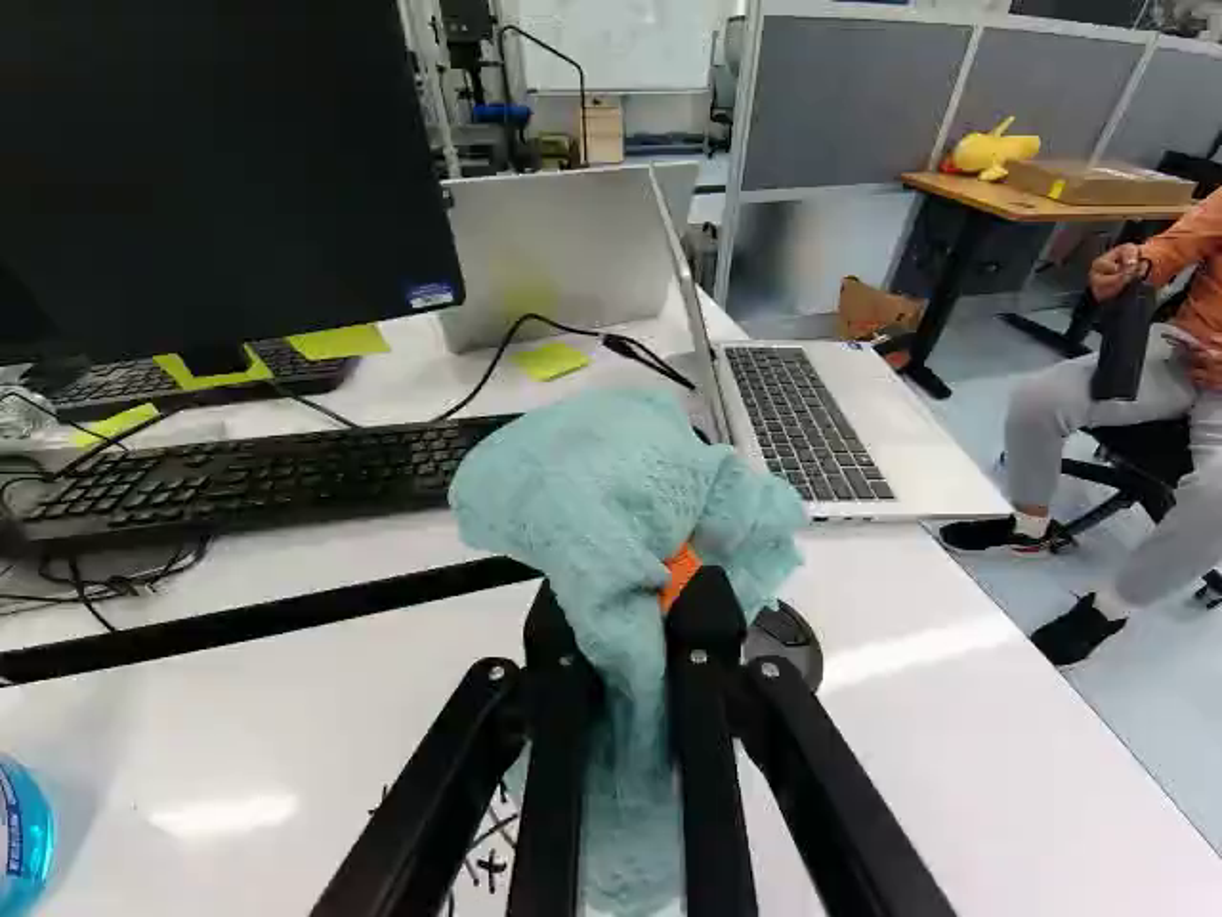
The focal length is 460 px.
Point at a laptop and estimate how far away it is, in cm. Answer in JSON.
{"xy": [566, 247], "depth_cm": 53.6}
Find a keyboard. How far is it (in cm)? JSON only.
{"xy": [812, 447], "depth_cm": 44.2}
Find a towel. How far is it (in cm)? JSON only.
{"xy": [600, 482], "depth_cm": 11.5}
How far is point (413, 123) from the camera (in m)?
0.298
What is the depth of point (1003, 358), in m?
2.149
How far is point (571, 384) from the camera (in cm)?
55.3
